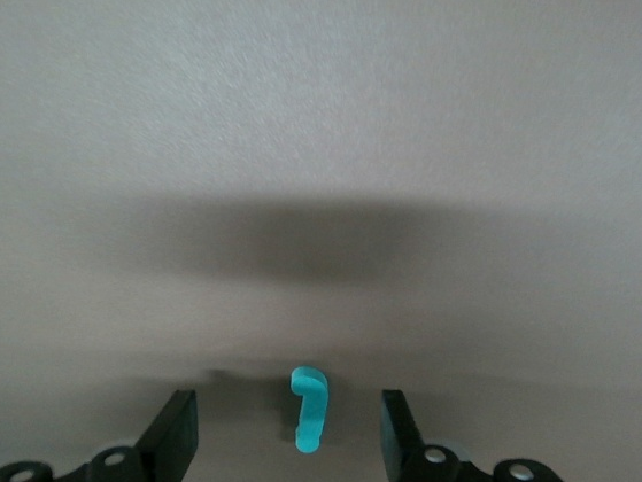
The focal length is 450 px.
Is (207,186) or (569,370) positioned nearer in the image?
(207,186)

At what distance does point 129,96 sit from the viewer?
155mm

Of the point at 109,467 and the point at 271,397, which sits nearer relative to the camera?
the point at 109,467

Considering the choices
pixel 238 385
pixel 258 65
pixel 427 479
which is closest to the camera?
pixel 427 479

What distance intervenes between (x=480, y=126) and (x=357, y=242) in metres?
0.061

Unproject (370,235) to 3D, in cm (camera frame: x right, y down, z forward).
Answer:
(1.8, -0.2, 16.7)

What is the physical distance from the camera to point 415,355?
177 mm

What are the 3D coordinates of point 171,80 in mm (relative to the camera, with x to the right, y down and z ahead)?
(-52, -56, 154)

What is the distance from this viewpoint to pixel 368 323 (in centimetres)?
17.4

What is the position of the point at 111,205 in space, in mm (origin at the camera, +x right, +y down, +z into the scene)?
(-76, -13, 161)

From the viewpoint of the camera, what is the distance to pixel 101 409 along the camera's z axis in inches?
6.88

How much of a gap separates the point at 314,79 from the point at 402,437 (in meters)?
0.119

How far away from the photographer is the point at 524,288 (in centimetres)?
17.4

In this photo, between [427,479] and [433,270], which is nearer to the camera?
[427,479]

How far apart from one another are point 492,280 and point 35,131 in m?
0.177

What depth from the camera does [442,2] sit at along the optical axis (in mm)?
154

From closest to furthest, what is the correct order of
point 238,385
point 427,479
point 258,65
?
1. point 427,479
2. point 258,65
3. point 238,385

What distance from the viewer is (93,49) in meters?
0.151

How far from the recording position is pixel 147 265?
0.544 ft

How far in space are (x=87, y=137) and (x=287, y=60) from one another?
0.249 feet

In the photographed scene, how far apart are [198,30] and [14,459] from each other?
182 millimetres

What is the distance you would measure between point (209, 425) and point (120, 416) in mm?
36

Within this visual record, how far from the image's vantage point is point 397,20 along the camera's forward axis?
15.4 centimetres
